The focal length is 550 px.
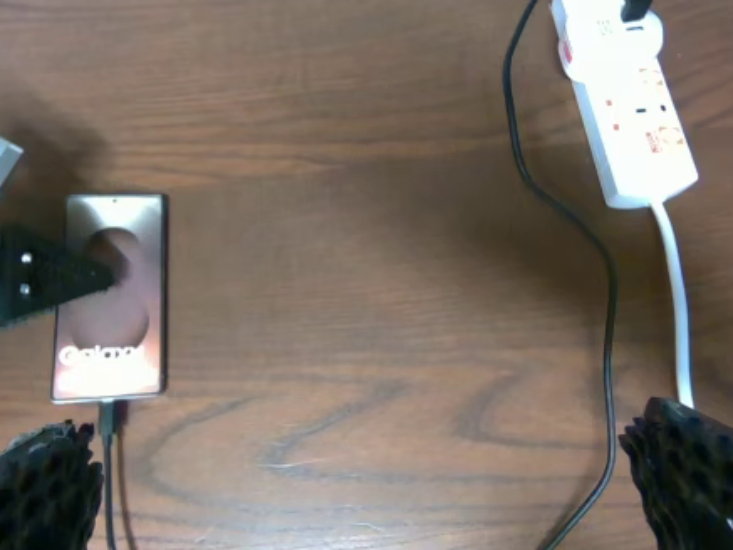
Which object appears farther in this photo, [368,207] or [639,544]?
[368,207]

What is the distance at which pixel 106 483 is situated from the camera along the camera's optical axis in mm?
382

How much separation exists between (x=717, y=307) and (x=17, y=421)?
52.3 cm

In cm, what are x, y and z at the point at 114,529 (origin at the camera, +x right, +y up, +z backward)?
(-17.5, -17.7, -37.3)

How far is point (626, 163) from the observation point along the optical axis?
0.411 meters

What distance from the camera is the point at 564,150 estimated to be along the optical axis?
17.53 inches

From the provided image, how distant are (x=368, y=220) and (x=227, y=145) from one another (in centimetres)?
14.2

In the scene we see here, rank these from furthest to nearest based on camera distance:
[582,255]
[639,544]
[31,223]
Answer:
[31,223] > [582,255] > [639,544]

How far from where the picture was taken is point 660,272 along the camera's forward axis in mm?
410

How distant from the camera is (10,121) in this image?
483 millimetres

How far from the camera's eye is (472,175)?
1.452 ft

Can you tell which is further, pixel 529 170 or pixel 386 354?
pixel 529 170

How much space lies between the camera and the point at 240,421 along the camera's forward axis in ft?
1.284

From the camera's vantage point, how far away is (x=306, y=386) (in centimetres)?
39.7

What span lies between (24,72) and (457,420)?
0.501m

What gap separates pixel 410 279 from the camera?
16.48 inches

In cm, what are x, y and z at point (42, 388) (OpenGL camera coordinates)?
(-24.7, -8.7, -40.6)

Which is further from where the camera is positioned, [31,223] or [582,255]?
[31,223]

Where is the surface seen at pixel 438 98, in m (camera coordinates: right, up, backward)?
(0.062, 0.152, -0.467)

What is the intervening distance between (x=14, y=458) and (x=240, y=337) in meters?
0.338

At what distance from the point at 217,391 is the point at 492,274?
22.3 cm

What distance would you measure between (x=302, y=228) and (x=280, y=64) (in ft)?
0.539

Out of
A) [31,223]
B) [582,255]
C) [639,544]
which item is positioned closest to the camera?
[639,544]
